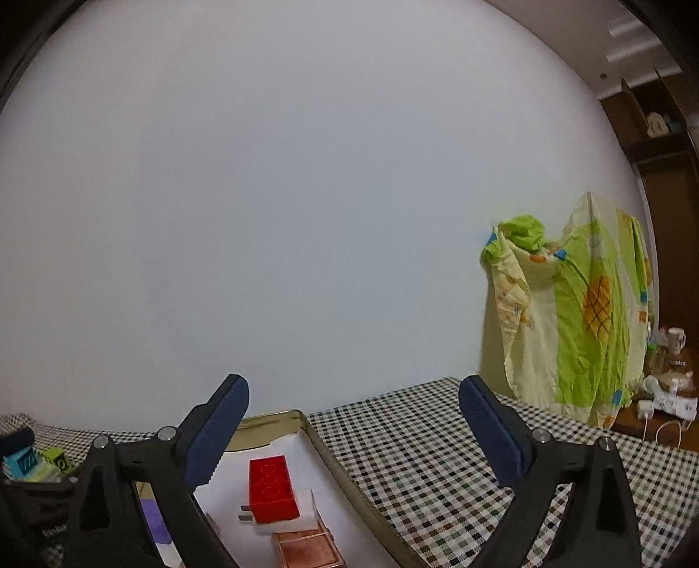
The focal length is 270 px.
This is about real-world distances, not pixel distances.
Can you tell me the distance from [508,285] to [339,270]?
0.35m

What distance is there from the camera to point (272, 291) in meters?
0.40

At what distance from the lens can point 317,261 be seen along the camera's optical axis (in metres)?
0.42

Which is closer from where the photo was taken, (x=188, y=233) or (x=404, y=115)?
(x=188, y=233)

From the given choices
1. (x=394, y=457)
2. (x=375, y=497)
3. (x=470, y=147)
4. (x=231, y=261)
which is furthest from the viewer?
(x=470, y=147)

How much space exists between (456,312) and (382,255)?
0.645ft

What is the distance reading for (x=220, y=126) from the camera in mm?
349

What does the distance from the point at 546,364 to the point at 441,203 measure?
419 mm

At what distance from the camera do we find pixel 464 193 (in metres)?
0.51

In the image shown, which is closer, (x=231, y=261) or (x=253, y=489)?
(x=253, y=489)

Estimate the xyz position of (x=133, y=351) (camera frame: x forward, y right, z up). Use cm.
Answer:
(33.0, -35.7, -8.7)

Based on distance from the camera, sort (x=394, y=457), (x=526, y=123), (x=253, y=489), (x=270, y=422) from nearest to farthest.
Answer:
(x=253, y=489)
(x=394, y=457)
(x=270, y=422)
(x=526, y=123)

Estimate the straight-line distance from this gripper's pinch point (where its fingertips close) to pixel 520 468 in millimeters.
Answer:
90

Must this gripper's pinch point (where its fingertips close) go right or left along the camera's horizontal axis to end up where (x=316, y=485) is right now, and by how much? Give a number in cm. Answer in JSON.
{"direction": "left", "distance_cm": 3.5}

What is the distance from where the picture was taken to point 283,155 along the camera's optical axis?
388 millimetres

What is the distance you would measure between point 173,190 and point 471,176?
1.934 ft

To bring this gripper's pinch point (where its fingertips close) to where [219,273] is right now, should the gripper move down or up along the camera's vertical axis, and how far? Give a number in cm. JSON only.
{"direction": "up", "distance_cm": 7.4}

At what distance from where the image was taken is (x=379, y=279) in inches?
17.89

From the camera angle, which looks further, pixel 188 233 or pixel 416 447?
pixel 188 233

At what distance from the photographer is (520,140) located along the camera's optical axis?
0.57m

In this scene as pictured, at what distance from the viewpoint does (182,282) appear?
35.6 cm

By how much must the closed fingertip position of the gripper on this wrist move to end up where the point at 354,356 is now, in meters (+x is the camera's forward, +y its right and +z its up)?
(0.317, 0.006, -0.060)

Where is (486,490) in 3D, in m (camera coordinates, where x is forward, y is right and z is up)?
(0.186, 0.132, -0.186)

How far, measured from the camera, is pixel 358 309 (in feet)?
1.46

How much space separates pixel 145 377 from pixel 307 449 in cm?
29.4

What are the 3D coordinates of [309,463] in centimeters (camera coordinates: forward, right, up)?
(26.8, -4.7, -19.1)

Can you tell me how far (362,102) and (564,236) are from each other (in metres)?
0.56
